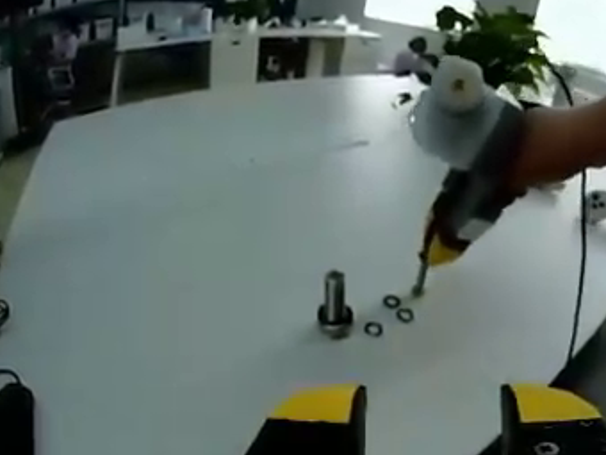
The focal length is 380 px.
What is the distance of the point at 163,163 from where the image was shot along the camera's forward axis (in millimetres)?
697

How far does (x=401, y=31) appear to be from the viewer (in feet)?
11.552

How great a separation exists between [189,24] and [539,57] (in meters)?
2.986

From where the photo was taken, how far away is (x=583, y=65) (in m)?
1.966

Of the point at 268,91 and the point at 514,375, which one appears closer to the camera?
the point at 514,375

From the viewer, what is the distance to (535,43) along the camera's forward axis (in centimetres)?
83.8

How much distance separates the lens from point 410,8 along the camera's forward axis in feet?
11.004

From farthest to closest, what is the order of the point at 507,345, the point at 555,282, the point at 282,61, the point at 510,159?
1. the point at 282,61
2. the point at 555,282
3. the point at 507,345
4. the point at 510,159

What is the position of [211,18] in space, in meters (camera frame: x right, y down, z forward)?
(-0.942, -1.763, 2.920)

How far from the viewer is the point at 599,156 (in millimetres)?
207

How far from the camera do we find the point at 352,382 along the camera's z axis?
317 millimetres

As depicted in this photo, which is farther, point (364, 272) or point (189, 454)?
point (364, 272)

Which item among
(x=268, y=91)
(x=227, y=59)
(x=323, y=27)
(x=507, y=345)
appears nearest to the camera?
(x=507, y=345)

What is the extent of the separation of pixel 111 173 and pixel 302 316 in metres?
0.508

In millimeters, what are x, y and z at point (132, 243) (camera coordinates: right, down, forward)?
(-242, 22, 491)

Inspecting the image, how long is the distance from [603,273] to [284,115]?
788 millimetres

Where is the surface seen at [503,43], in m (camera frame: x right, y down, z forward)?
(0.514, -0.514, 0.838)

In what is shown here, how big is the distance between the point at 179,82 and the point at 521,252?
4317mm

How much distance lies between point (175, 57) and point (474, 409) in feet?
16.231

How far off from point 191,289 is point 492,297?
1.149 feet

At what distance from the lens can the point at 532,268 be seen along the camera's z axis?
1.422 ft

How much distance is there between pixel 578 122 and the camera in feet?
0.694

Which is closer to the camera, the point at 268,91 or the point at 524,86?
the point at 524,86
